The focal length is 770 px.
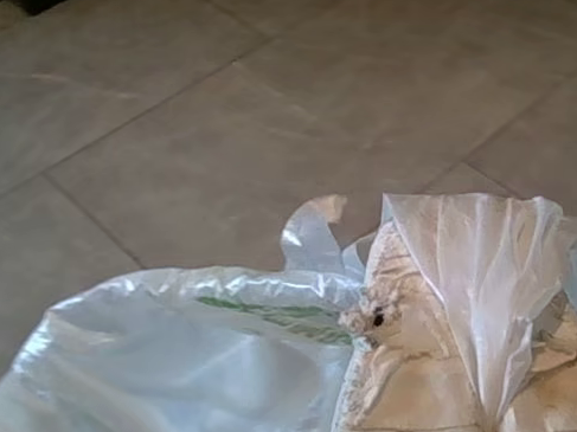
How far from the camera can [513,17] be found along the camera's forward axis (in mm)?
1260

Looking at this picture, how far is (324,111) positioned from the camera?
1.156m

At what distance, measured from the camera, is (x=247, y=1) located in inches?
54.35

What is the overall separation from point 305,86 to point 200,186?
246 millimetres

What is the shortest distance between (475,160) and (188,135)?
1.363 feet

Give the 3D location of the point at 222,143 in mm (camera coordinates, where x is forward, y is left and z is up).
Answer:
(1133, 91, 102)

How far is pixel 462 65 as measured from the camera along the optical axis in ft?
3.897

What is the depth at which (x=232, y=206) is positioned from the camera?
3.424 ft

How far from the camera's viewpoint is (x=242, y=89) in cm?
121.4

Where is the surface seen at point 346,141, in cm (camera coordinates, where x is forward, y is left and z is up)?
(110.5, -8.5, 10.5)

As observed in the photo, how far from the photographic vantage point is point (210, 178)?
3.573ft

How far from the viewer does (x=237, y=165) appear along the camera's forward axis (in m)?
1.098

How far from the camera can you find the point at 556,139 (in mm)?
1055

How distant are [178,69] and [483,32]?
19.43 inches

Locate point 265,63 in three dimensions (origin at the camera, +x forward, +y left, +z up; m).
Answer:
(1.250, 0.032, 0.240)
